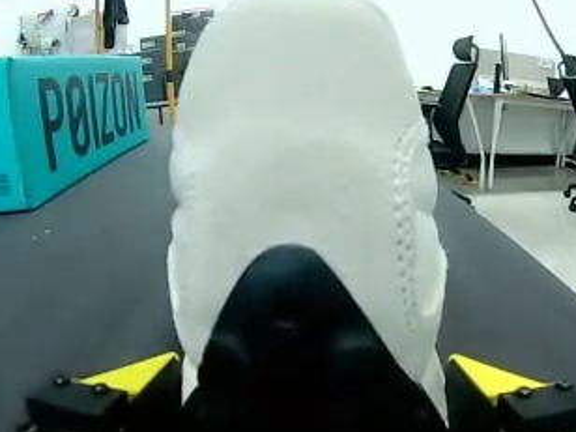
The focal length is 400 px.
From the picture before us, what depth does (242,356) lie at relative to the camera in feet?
0.224

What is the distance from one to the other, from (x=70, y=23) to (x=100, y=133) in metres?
3.168

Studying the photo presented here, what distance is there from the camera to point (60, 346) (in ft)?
0.492

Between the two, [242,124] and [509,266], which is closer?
[242,124]

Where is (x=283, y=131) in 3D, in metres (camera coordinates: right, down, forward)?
(-0.001, -0.014, 0.064)

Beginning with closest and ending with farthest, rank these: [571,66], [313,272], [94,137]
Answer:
[313,272], [94,137], [571,66]

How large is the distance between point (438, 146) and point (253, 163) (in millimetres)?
2371

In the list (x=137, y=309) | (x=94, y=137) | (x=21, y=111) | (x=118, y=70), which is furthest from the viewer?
(x=118, y=70)

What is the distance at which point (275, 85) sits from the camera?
6.4 cm

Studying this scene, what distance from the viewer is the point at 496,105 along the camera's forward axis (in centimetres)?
270.9

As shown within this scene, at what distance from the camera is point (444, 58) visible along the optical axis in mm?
3035

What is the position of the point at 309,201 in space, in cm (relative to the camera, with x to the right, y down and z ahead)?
(0.4, -0.2, 6.5)

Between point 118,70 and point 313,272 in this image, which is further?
point 118,70

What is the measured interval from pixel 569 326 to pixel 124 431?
183 millimetres

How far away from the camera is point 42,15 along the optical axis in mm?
2787

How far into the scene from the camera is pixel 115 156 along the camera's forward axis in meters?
0.555

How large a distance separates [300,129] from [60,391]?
70 mm

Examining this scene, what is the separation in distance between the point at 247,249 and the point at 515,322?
147 millimetres

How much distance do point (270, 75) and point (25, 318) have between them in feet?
0.616

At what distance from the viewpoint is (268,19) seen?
0.063 meters

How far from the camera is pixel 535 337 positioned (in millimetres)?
143

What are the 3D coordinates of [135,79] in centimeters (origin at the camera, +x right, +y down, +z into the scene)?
(-27.4, -24.4, 63.9)

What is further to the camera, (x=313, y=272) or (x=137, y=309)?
(x=137, y=309)
